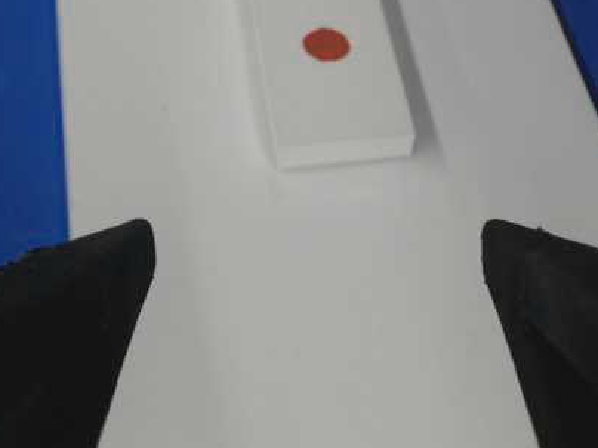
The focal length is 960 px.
| depth difference (point (579, 90) farther than point (406, 408)) | 0.08 m |
| point (54, 144) depth | 0.39 m |
| farther from camera (point (230, 2) vs point (24, 234)) | point (230, 2) |
| estimated depth of point (453, 385) | 0.34 m |
| point (240, 407) depth value | 0.33 m |
